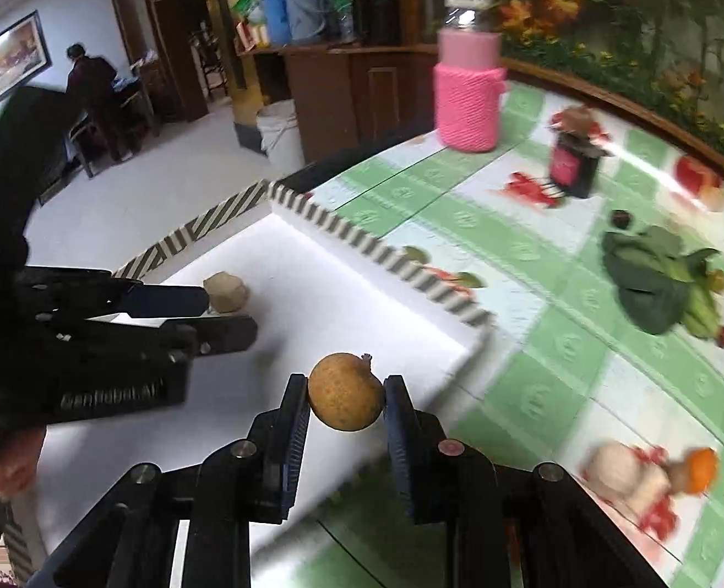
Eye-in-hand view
> At what distance from the camera does pixel (179, 164) appear (centimeters)?
216.0
> Less than 120 centimeters between the lens and pixel (127, 96)? Reply YES or NO.
NO.
> I'd like the distance from the camera to the round brown fruit seen at (346, 399). Measure in centimeters.
10.7
> Camera-to-pixel (328, 569) range (centimeters)?
12.0
> Estimate the camera's range to the desk seen at (528, 271). Measure in centimeters.
23.5
> Which has the larger depth value, pixel (337, 25) or pixel (379, 241)?
pixel (337, 25)
> What's the distance from my viewpoint to pixel (154, 194) (centimeters)?
189.3
> How far back from the lens is pixel (397, 242) (centimeters)?
26.3
